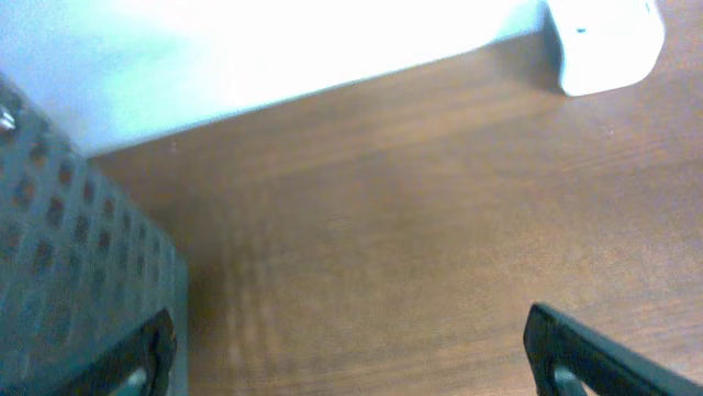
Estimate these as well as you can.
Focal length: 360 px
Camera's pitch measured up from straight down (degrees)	36°
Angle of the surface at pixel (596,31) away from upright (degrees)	75°
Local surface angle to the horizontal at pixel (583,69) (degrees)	83°
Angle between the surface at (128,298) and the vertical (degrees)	9°
